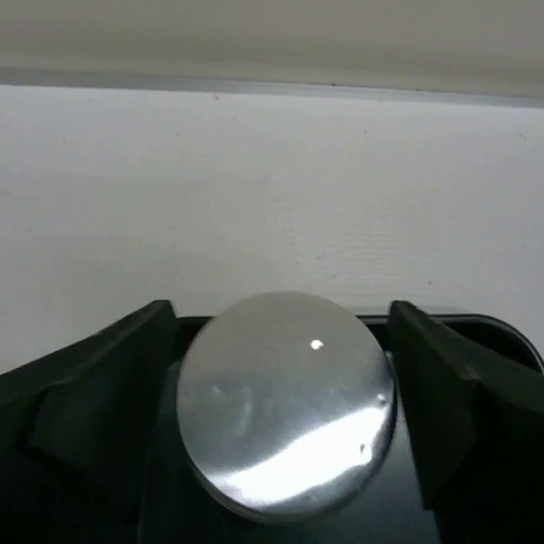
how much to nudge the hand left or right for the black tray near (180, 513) Probably 5.3 cm left.
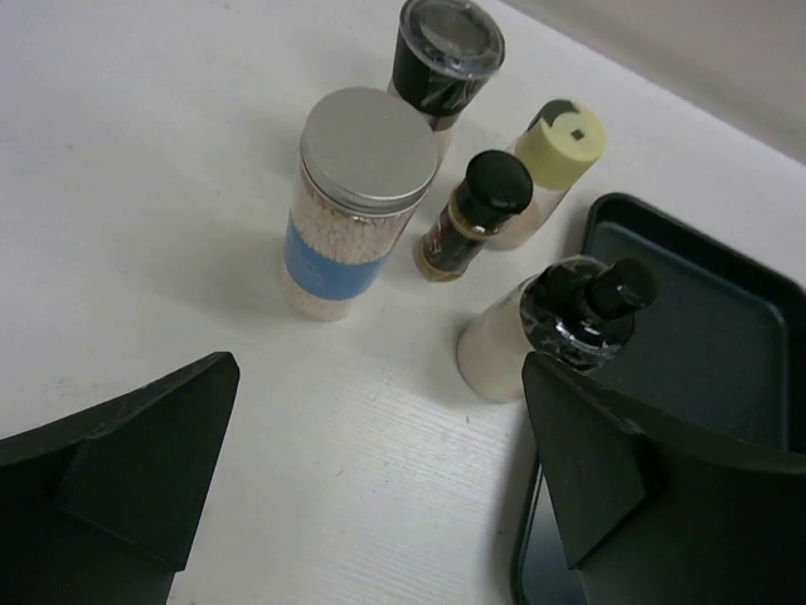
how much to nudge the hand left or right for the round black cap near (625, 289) Probably 11.0 cm right.
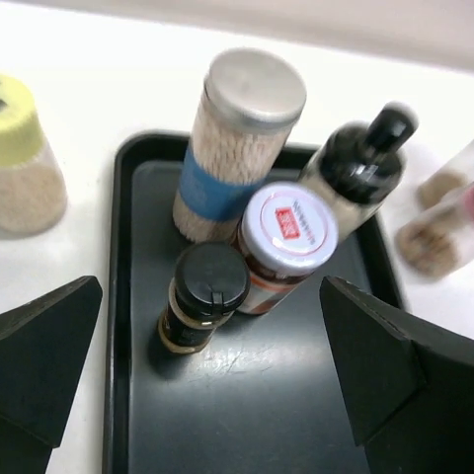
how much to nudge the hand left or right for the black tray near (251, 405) Probably 2.7 cm right.
